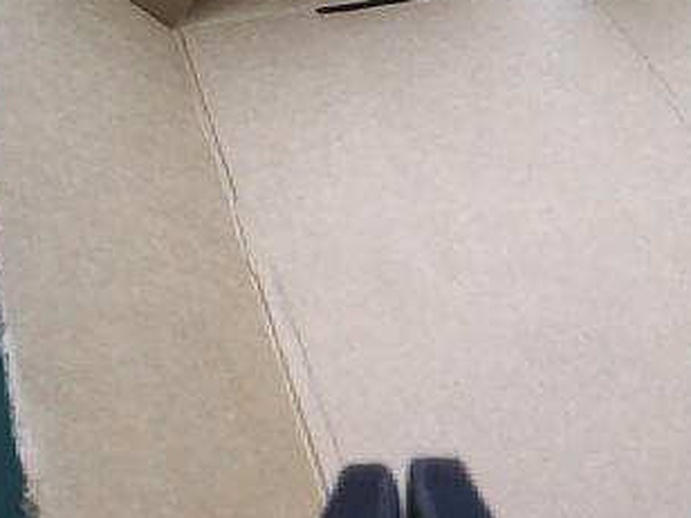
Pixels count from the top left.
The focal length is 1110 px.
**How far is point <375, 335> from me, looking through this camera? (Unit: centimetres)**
about 34.9cm

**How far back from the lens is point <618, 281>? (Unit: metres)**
about 0.366m

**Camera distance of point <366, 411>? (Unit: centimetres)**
about 32.9cm

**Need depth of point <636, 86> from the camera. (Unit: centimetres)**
about 44.0cm

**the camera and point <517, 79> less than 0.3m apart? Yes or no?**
no

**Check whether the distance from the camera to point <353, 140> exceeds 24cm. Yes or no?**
yes

